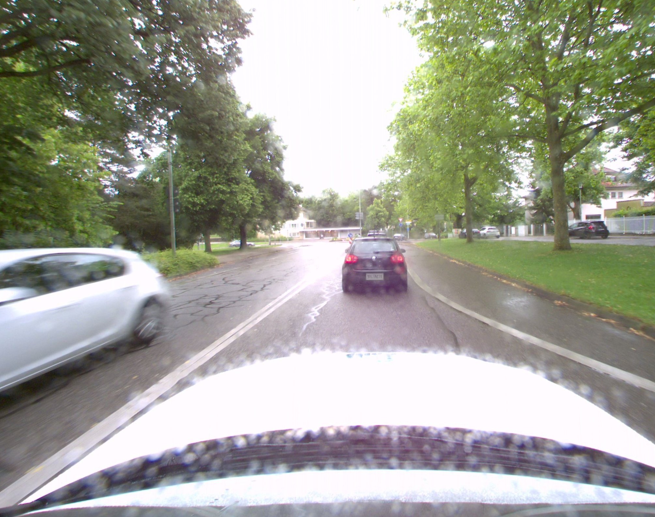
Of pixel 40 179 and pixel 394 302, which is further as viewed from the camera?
pixel 40 179

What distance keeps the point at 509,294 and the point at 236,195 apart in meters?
25.1

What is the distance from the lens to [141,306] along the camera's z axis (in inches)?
196

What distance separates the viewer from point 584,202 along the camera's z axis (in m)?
32.1

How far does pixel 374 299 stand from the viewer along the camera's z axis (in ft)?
25.1

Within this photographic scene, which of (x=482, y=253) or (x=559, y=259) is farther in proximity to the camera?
(x=482, y=253)

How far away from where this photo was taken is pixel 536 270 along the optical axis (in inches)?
379

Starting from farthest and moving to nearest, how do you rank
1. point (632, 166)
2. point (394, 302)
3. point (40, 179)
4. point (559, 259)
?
point (632, 166), point (559, 259), point (40, 179), point (394, 302)

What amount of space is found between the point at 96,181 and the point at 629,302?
23879mm

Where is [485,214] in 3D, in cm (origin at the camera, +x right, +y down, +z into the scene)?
(2682, -729, 5023)

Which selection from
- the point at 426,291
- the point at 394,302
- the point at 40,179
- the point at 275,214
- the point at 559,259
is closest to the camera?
the point at 394,302

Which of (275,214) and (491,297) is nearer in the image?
(491,297)

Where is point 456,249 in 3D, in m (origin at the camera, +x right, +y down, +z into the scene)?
(9.42, -0.62, 21.97)

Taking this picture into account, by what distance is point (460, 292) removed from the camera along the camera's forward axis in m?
7.94

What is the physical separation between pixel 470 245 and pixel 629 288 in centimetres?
1839

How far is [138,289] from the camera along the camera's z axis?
4.91 meters

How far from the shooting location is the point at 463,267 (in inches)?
535

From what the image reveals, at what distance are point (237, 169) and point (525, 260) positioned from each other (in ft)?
81.6

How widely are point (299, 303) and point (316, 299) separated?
506 mm

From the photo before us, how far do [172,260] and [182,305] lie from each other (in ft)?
2.64

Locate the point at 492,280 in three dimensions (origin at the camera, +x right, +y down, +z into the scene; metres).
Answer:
(5.37, 0.73, 9.78)

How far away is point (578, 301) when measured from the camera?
19.9 feet

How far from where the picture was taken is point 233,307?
719 cm
